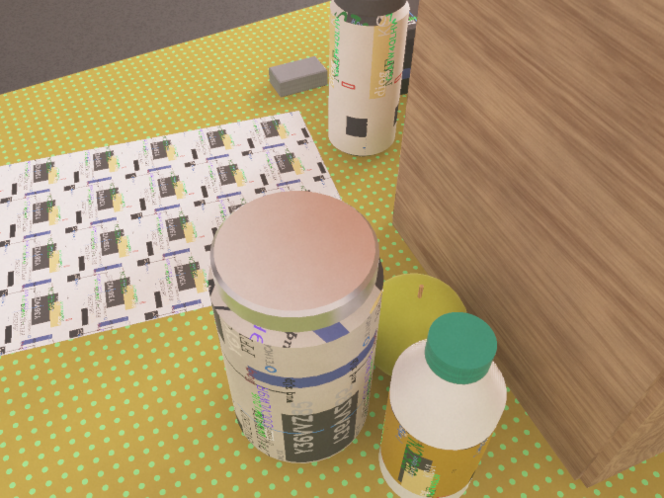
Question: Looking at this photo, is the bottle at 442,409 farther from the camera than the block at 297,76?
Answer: nope

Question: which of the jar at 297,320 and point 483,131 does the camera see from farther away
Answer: point 483,131

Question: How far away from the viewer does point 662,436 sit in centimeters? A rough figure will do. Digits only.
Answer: 34

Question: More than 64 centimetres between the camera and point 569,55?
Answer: nope

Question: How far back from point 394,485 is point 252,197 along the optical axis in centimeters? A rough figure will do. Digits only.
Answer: 17

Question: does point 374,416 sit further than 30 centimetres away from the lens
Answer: yep

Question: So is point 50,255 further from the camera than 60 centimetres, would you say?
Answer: nope

